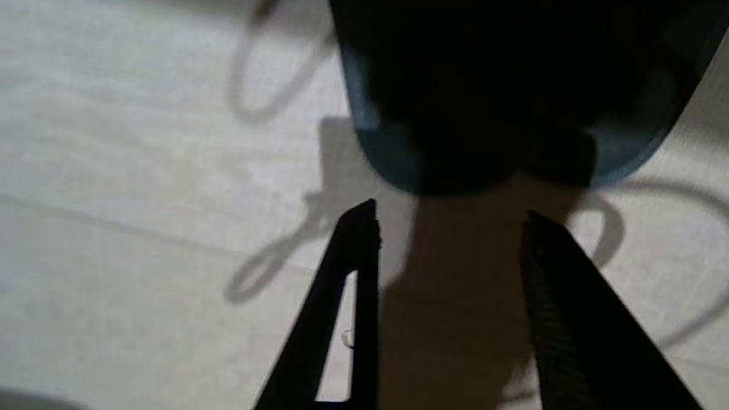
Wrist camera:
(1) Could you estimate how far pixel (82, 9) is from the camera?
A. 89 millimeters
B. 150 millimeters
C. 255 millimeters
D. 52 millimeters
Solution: C. 255 millimeters
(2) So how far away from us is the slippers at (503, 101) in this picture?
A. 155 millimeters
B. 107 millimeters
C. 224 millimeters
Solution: C. 224 millimeters
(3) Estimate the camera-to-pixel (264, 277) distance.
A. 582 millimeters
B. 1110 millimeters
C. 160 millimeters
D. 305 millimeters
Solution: D. 305 millimeters
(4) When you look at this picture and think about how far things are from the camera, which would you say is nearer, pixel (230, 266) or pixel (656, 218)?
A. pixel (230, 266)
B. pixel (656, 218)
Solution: B. pixel (656, 218)
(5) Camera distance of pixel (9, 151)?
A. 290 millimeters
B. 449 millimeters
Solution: A. 290 millimeters
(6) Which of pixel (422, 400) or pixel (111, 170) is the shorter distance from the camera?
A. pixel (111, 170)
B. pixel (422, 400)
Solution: A. pixel (111, 170)
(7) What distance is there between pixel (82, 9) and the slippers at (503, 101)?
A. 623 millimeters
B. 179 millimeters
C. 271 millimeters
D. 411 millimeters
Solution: B. 179 millimeters
